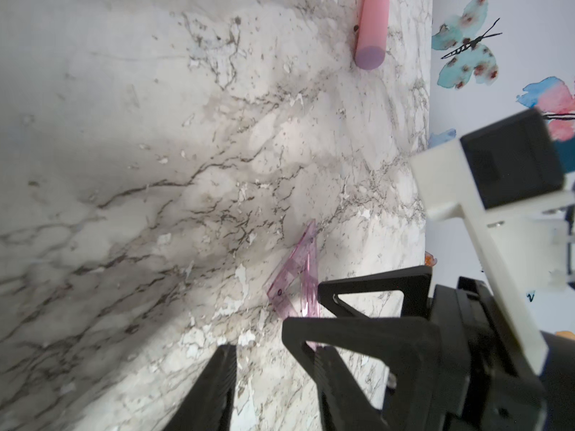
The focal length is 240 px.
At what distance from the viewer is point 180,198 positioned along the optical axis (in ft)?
0.346

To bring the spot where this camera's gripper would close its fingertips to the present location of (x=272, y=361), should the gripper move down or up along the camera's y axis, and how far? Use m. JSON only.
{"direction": "down", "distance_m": 0.039}

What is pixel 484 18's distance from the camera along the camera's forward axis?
47.2 cm

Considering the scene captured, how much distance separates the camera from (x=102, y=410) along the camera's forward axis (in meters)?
0.085

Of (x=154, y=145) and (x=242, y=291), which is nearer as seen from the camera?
(x=154, y=145)

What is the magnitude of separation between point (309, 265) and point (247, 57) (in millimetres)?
136

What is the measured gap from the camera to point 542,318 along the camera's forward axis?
445mm

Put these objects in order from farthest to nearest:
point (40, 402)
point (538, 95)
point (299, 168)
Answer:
point (538, 95), point (299, 168), point (40, 402)

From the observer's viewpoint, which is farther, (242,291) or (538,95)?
(538,95)

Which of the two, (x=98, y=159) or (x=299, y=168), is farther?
(x=299, y=168)

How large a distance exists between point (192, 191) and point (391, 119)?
297 millimetres

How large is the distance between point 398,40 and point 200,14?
1.024ft

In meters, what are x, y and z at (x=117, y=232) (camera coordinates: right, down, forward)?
(-0.064, 0.006, 0.087)

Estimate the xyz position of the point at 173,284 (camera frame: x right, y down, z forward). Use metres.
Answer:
(-0.051, 0.029, 0.104)

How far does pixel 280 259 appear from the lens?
0.161 metres

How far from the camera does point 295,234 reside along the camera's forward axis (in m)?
0.173

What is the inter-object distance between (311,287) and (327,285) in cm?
1.4

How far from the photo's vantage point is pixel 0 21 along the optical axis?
64mm

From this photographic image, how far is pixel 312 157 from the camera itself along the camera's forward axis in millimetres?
185

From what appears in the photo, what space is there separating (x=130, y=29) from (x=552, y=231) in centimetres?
18.6

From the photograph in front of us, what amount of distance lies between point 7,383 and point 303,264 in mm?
150

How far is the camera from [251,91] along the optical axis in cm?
13.5

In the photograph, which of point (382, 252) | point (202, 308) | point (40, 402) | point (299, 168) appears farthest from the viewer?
point (382, 252)

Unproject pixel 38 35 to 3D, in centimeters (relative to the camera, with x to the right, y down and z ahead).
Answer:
(-7.5, -5.1, 6.9)

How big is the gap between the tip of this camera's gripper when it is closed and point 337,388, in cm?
3.1

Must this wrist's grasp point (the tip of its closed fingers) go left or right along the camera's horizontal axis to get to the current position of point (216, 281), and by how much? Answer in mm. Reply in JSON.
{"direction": "left", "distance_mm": 32}

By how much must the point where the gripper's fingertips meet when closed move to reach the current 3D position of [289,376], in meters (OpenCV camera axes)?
(0.006, 0.057, 0.080)
